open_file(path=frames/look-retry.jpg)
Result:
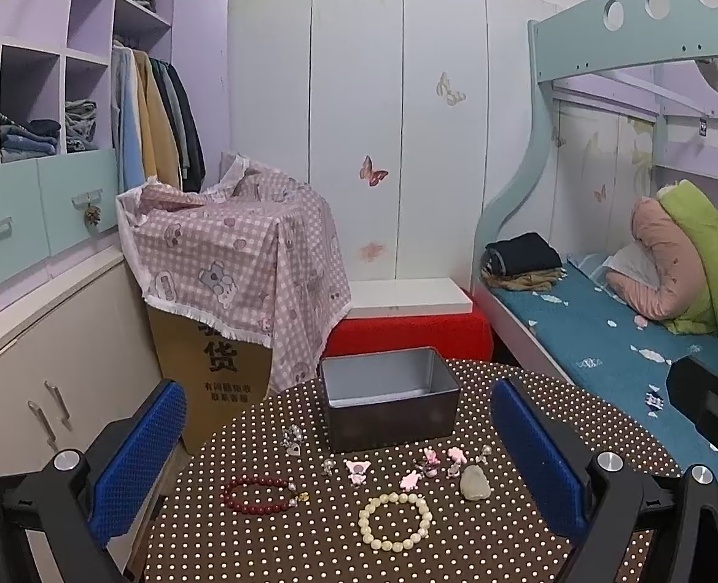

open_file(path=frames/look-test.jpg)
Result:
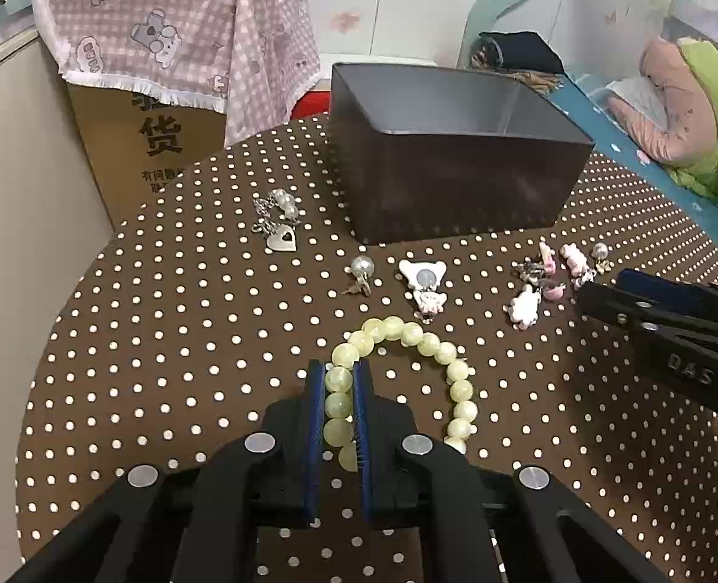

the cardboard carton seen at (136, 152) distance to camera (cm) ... 74.9
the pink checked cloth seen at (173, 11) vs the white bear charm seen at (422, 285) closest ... white bear charm
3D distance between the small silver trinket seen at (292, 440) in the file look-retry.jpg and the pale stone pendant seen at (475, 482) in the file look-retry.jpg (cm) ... 20.7
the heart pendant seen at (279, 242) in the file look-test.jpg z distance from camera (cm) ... 19.5
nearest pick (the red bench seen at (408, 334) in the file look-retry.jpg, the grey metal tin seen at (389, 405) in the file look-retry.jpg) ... grey metal tin
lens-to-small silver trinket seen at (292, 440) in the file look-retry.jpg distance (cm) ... 40.8
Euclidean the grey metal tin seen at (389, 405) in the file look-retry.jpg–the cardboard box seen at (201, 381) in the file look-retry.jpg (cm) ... 89.9
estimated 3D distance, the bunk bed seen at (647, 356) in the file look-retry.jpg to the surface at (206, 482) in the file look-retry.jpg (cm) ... 131.7
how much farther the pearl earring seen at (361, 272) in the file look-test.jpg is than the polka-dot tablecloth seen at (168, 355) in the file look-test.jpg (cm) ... 3.4
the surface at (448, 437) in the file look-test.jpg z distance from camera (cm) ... 14.0
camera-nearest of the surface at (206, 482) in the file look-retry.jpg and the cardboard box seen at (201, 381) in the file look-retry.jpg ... surface at (206, 482) in the file look-retry.jpg
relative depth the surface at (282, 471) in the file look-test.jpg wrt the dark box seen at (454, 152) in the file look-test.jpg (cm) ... -9.3
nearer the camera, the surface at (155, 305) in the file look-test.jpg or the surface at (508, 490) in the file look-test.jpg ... surface at (508, 490) in the file look-test.jpg
